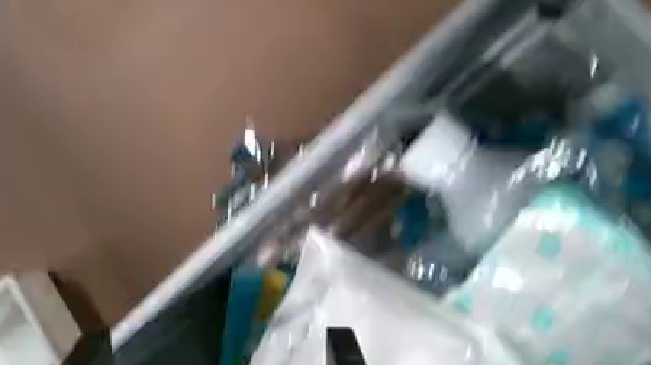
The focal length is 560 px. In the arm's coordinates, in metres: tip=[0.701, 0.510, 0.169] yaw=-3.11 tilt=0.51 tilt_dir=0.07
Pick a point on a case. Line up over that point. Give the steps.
Case: pixel (208, 264)
Where the gripper would land: (342, 252)
Offset right in the picture ≈ -0.037 m
Offset up in the picture ≈ 0.003 m
Picture right, in the arm's axes = (cos(yaw), sin(yaw)) = (cos(-3.11), sin(-3.11)) = (-1.000, -0.032)
Picture up, in the arm's axes = (-sin(yaw), cos(yaw)) = (0.032, -1.000)
Move = offset right × picture right + offset up × picture up = -0.037 × (-1.000, -0.032) + 0.003 × (0.032, -1.000) = (0.037, -0.002) m
Target = tip + move = (0.701, 0.510) + (0.037, -0.002) = (0.738, 0.508) m
Distance to move = √(0.037² + (-0.002)²) = 0.037 m
Already lined up (within 0.02 m)? 0.037 ≥ 0.02, so no
